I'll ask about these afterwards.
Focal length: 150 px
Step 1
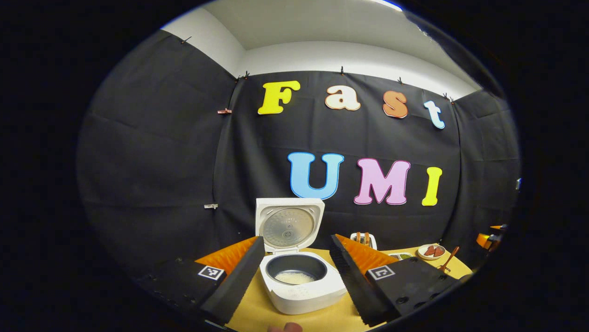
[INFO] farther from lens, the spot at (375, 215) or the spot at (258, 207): The spot at (375, 215).
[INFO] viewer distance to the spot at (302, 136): 0.899 m.
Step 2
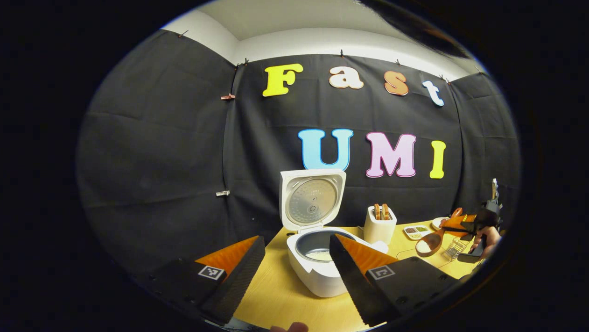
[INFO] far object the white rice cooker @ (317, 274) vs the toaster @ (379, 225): The toaster.
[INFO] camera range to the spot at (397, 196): 0.750 m.
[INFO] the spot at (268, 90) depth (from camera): 0.912 m.
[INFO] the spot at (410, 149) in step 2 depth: 0.728 m.
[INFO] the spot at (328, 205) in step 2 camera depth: 0.530 m.
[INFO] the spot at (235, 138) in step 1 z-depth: 0.978 m.
